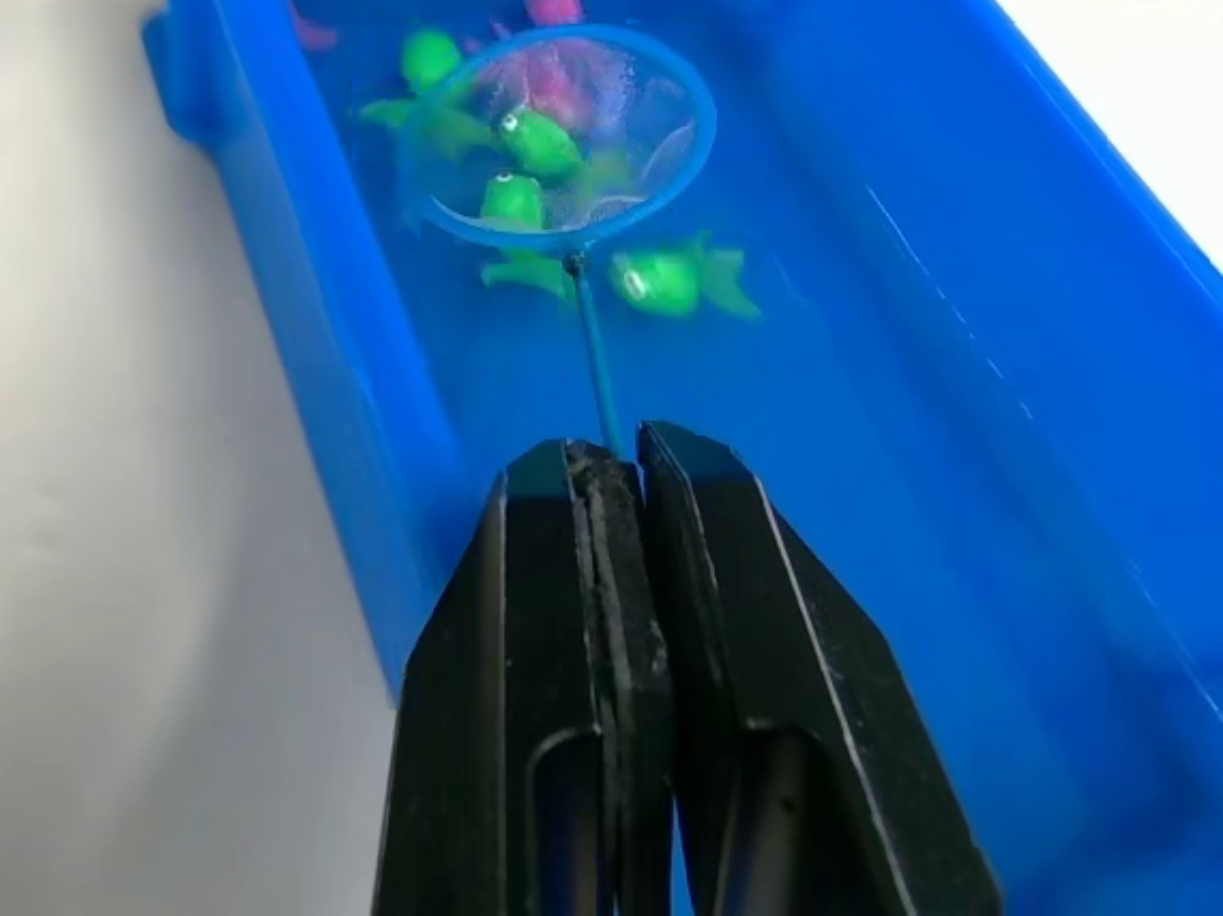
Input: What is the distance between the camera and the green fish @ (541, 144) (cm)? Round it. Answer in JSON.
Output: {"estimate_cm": 20}
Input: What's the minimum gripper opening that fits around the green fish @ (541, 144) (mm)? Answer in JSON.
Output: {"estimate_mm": 13}
